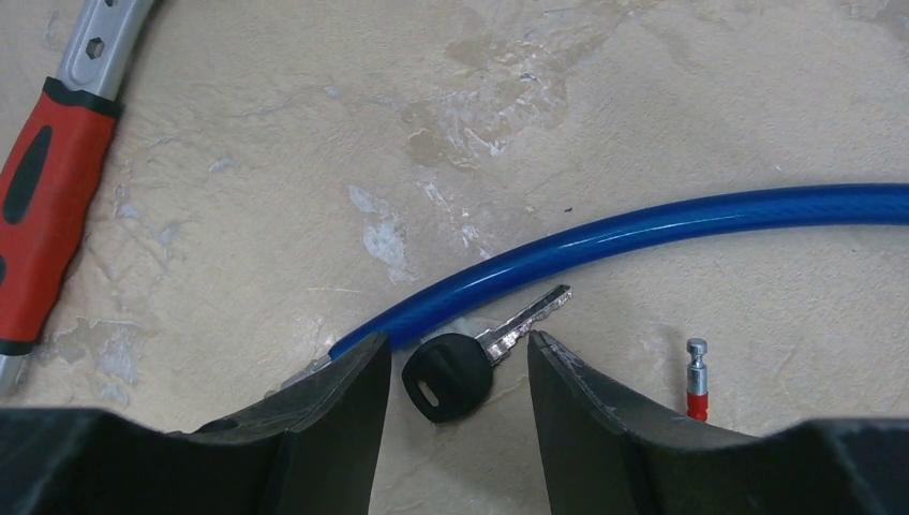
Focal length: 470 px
Query: Which side of the small black-headed key located at (446, 374) would I tap, left or right as seen in the image, to move it farther from the red-handled wrench located at (55, 163)?
Result: left
Query: If you guide a person sharing the camera's view toward the red-handled wrench located at (55, 163) by clock directions, with 12 straight ahead, is it closer to 9 o'clock or 3 o'clock?
Result: 9 o'clock
Query: Scanning this photo from top to bottom, which of the small black-headed key located at (446, 374) or the red-handled wrench located at (55, 163) do you reach last?
Result: the small black-headed key
